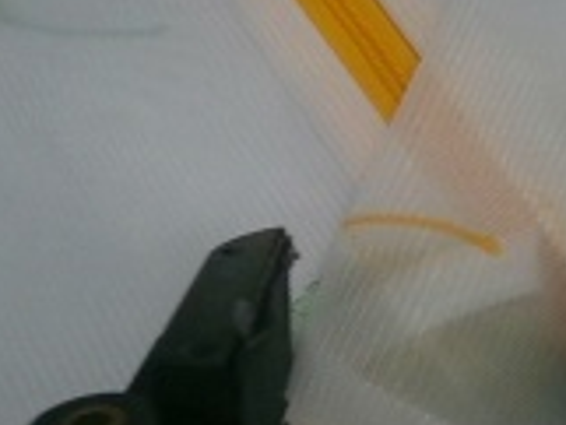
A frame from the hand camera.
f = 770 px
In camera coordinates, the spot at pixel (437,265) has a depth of 11 centimetres.
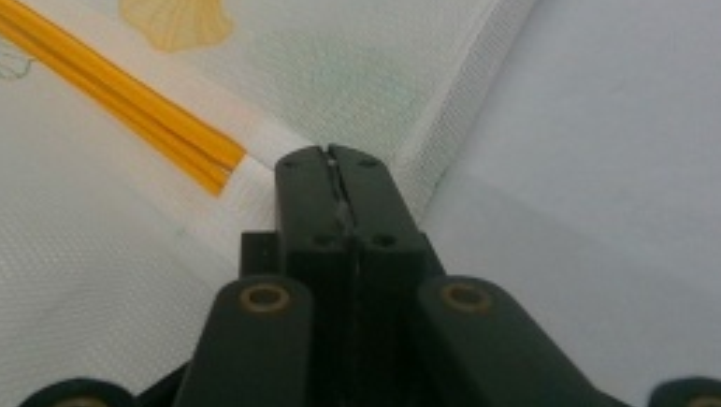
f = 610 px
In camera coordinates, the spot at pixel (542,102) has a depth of 11 centimetres.
